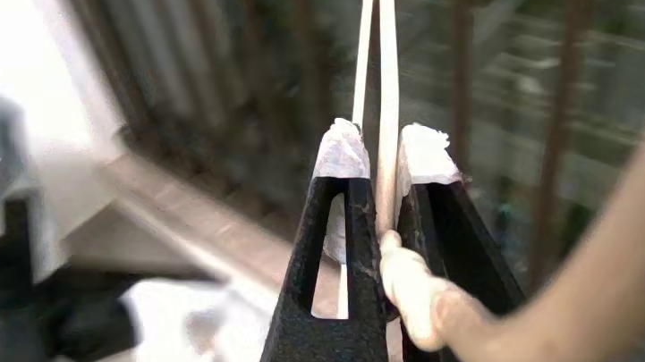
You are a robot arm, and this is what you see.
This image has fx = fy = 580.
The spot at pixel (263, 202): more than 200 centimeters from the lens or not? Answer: nope
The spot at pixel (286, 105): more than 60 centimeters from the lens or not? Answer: yep
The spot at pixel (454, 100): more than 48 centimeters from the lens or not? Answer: yep
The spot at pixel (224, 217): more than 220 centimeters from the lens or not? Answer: nope
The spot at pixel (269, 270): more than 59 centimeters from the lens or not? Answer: yep
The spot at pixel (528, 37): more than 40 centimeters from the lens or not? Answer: yep
